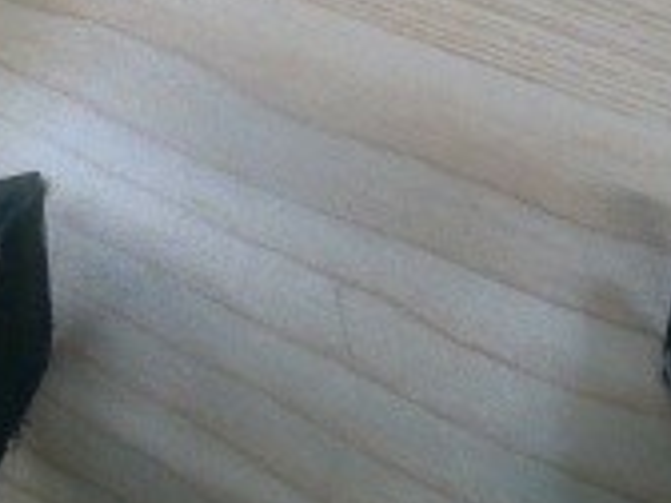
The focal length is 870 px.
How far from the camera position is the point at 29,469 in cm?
13.5

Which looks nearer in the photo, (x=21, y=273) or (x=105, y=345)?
(x=21, y=273)

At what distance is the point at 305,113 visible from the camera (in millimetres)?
160

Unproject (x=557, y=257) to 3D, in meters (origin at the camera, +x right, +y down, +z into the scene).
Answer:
(0.037, 0.001, 0.151)

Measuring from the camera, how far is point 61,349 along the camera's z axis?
0.142 metres

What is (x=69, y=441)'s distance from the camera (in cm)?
13.7

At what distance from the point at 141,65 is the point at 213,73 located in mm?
14

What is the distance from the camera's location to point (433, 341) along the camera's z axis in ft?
0.474

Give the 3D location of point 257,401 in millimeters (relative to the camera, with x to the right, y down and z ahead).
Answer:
(-13, 24, 140)

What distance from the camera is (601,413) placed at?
141 mm

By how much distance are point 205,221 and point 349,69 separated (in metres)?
0.041

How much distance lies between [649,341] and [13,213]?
102 millimetres

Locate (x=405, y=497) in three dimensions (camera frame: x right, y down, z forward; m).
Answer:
(0.010, 0.037, 0.135)

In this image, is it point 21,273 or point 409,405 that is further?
point 409,405

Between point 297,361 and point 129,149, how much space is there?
0.165 ft

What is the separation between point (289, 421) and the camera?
13.9 centimetres

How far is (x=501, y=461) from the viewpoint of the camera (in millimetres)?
138

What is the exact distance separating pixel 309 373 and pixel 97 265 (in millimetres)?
41

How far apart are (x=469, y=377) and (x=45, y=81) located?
0.095 metres

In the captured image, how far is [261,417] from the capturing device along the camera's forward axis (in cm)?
13.9

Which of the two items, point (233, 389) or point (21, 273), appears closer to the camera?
point (21, 273)
